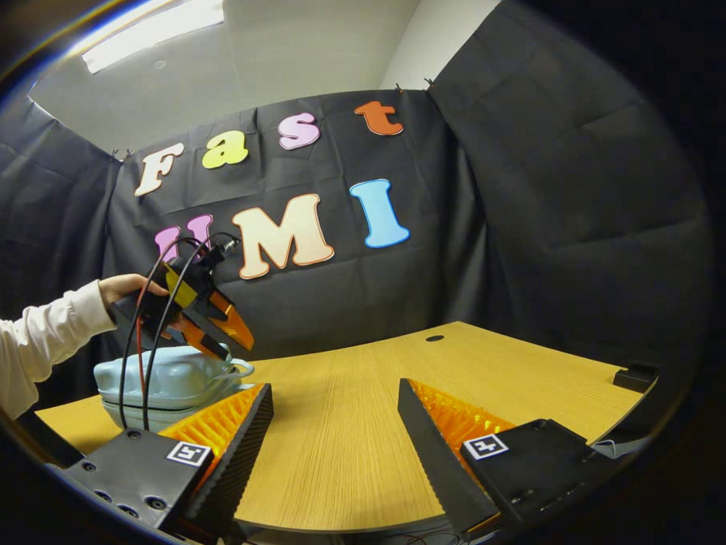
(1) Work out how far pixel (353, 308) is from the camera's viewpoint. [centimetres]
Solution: ~86.9 cm
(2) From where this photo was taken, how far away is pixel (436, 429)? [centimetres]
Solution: ~8.9 cm
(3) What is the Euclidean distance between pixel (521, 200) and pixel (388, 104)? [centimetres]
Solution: ~88.5 cm
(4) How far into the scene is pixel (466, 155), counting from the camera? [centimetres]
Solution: ~99.4 cm
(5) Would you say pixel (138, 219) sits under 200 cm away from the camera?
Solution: Yes
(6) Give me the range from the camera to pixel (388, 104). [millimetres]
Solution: ~1078 mm
